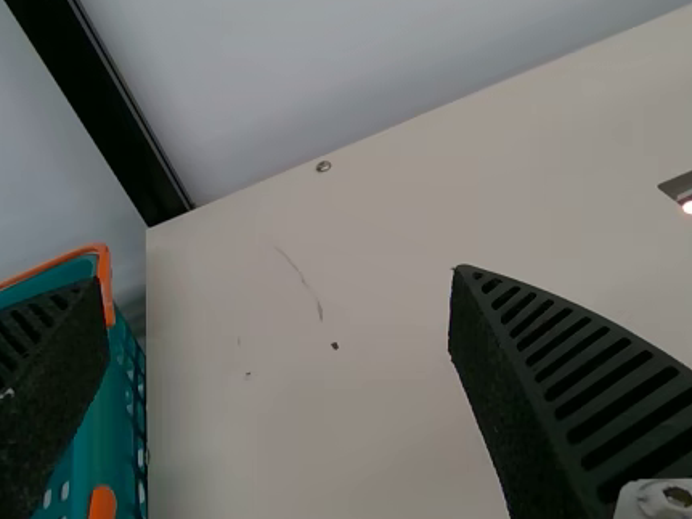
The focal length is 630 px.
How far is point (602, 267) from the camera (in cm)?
37.4
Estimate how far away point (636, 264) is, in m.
0.368
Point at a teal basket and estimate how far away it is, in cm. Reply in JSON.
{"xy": [127, 429], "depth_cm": 35.9}
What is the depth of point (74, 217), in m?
0.584
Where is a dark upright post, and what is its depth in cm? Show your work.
Location: (76, 61)
Edges: (47, 66), (97, 34)
Span in the image = √((97 - 47)² + (66 - 34)²) = 59 px
True span ≈ 4.4 cm
Depth = focal length · true span / span in the image = 630 · 4.4 / 59 = 47.0 cm
